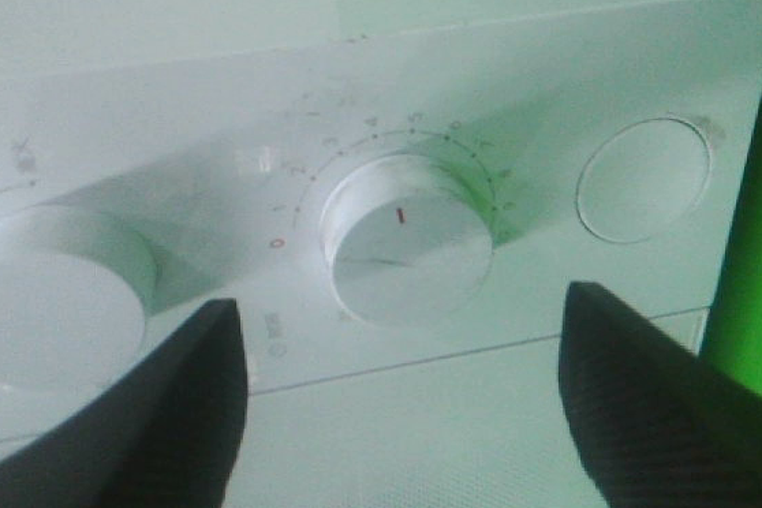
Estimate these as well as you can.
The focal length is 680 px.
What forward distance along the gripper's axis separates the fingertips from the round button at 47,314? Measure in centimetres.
1.5 centimetres

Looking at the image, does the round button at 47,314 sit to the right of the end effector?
no

